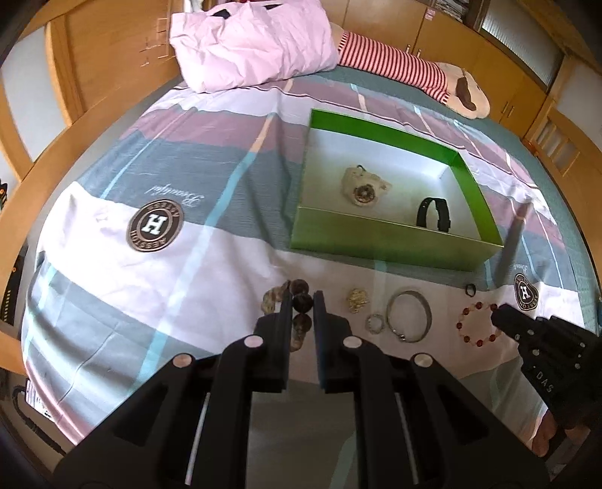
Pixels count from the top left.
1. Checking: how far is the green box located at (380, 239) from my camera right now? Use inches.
about 9in
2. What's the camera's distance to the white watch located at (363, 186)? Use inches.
about 11in
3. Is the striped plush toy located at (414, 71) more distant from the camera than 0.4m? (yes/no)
yes
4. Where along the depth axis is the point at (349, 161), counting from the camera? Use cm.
about 36cm
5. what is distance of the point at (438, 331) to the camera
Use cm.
about 22cm
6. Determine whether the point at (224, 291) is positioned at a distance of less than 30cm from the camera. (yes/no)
yes
